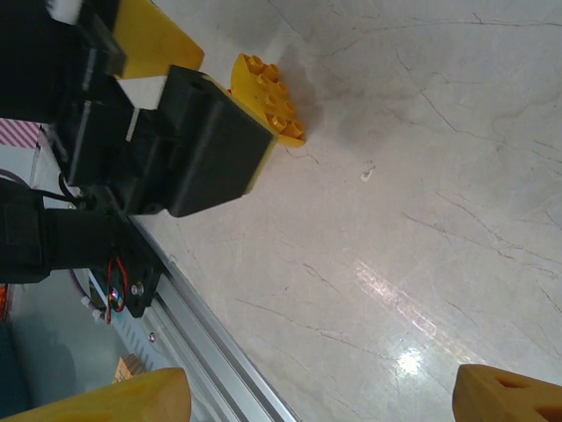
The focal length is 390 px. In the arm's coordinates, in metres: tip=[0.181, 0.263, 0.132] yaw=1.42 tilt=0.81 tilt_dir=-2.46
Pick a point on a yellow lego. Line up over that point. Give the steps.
Yellow lego: at (257, 85)
Going straight down, the gripper lands at: (476, 321)
Gap right in the picture ≈ -0.119 m
Gap up in the picture ≈ 0.142 m
Picture right, in the arm's axes = (cos(yaw), sin(yaw)) = (cos(1.42), sin(1.42)) = (0.150, 0.989)
Picture up, in the arm's axes = (-sin(yaw), cos(yaw)) = (-0.989, 0.150)
Move = gap right · picture right + gap up · picture up = -0.119 · (0.150, 0.989) + 0.142 · (-0.989, 0.150) = (-0.158, -0.096) m
New position = tip + move = (0.181, 0.263) + (-0.158, -0.096) = (0.023, 0.167) m
Distance to move = √((-0.158)² + (-0.096)²) = 0.185 m
Lined up before the move (within 0.02 m)? 0.185 ≥ 0.02, so no
